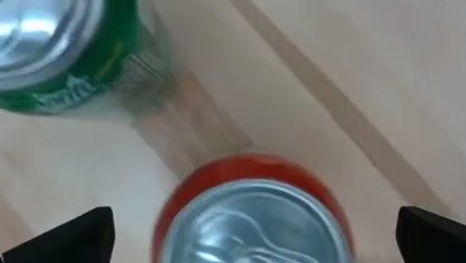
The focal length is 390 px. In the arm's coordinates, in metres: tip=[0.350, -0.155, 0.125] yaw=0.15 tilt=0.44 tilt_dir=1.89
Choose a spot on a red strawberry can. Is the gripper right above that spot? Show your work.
Red strawberry can: pixel (253, 255)
Where the gripper would land: (256, 225)
Gap right in the image ~ -0.001 m
Gap up in the image ~ -0.008 m
Image right, in the arm's axes = (cos(yaw), sin(yaw)) = (cos(0.15), sin(0.15)) = (0.989, 0.149)
Image up, in the arm's axes = (-sin(yaw), cos(yaw)) = (-0.149, 0.989)
Move = gap right * image right + gap up * image up = -0.001 * (0.989, 0.149) + (-0.008) * (-0.149, 0.989) = (0.000, -0.008) m
New position = tip + move = (0.350, -0.155) + (0.000, -0.008) = (0.350, -0.163) m
Distance to move = sqrt(0.000**2 + (-0.008)**2) = 0.008 m
Lined up (within 0.02 m)? 0.008 < 0.02, so yes
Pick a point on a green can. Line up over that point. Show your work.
Green can: pixel (24, 24)
Where the gripper would land: (256, 225)
Gap right in the image ~ -0.057 m
Gap up in the image ~ 0.051 m
Image right, in the arm's axes = (cos(yaw), sin(yaw)) = (cos(0.15), sin(0.15)) = (0.989, 0.149)
Image up, in the arm's axes = (-sin(yaw), cos(yaw)) = (-0.149, 0.989)
Move = gap right * image right + gap up * image up = -0.057 * (0.989, 0.149) + 0.051 * (-0.149, 0.989) = (-0.064, 0.042) m
New position = tip + move = (0.350, -0.155) + (-0.064, 0.042) = (0.286, -0.113) m
Distance to move = sqrt((-0.064)**2 + 0.042**2) = 0.077 m
Lined up to begin with (within 0.02 m)? 0.077 >= 0.02, so no
